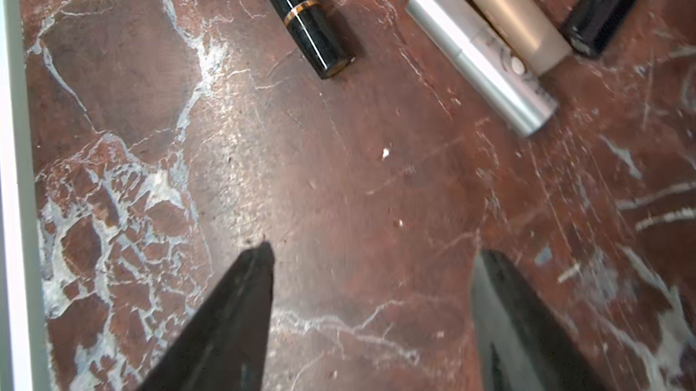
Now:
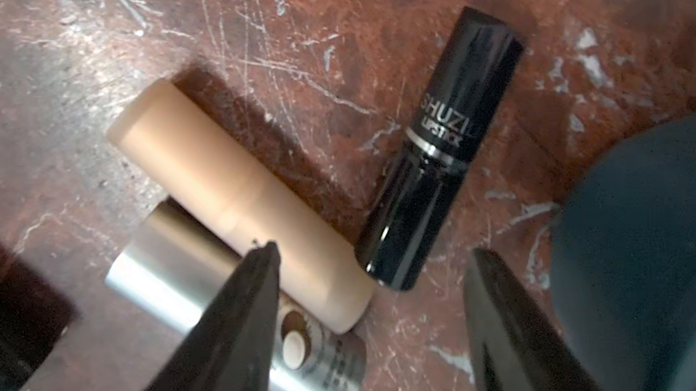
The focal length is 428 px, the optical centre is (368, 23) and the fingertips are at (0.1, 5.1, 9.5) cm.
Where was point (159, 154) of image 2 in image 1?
out of view
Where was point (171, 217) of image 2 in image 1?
out of view
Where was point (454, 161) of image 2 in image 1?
out of view
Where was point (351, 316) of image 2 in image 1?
[550, 63]
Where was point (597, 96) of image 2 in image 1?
out of view
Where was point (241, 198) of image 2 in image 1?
out of view
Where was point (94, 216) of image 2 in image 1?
out of view
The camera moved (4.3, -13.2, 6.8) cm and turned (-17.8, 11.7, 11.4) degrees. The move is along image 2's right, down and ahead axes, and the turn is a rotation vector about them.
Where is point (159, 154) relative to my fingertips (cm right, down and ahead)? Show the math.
In image 1: out of view, so can't triangulate
Depth by eye ≈ 11.4 cm
Right of the camera ≈ -5.5 cm
Down from the camera ≈ 3.3 cm
From the fingertips = (right, down, depth) - fingertips = (-5.5, 3.3, 11.4) - (0.1, 5.1, 9.5) = (-5.6, -1.8, 1.9) cm
Is that point where the fingertips would close? no
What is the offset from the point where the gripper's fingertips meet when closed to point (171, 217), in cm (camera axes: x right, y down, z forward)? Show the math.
In image 1: out of view, so can't triangulate
Depth by eye ≈ 12.2 cm
Right of the camera ≈ -5.6 cm
Down from the camera ≈ 5.2 cm
From the fingertips = (right, down, depth) - fingertips = (-5.6, 5.2, 12.2) - (0.1, 5.1, 9.5) = (-5.7, 0.1, 2.7) cm
Is that point where the fingertips would close? no
